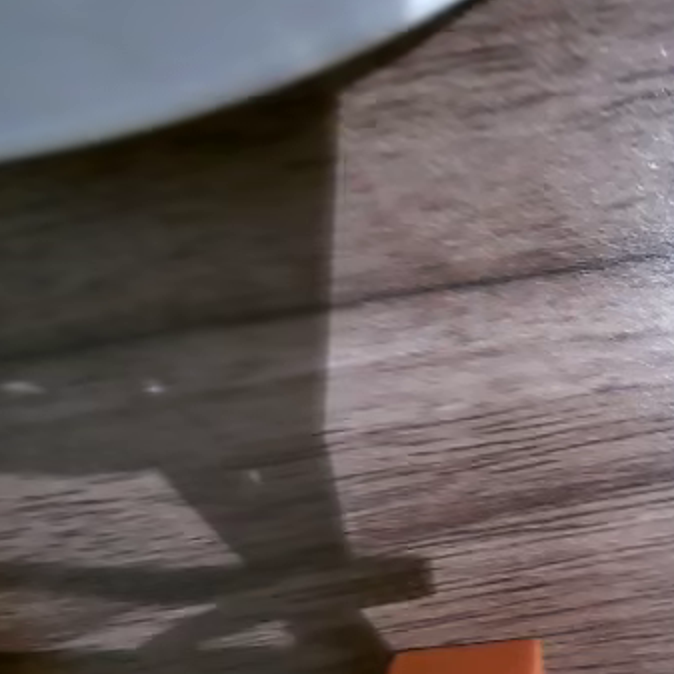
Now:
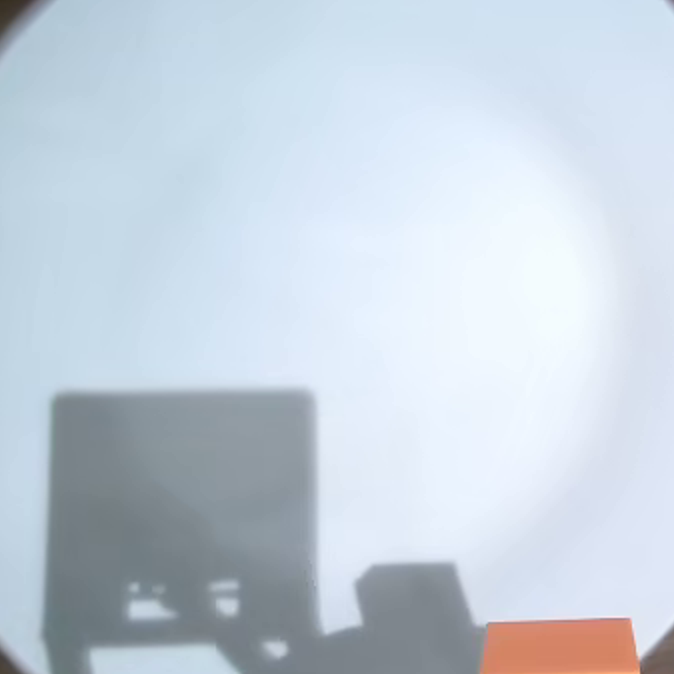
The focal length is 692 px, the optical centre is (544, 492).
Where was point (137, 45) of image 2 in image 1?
out of view
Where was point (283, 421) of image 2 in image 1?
out of view
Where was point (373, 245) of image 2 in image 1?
out of view
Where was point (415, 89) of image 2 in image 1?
out of view
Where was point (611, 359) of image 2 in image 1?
out of view
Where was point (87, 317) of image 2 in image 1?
out of view
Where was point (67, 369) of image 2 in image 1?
out of view
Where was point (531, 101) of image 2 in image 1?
out of view
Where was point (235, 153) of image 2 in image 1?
out of view
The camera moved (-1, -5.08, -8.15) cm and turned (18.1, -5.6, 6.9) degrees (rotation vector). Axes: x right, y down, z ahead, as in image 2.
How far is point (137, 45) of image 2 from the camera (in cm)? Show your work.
Match in image 1: out of view, so can't triangulate
Estimated depth ≈ 16.4 cm
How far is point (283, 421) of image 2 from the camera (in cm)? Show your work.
Match in image 1: out of view, so can't triangulate
Estimated depth ≈ 16.6 cm
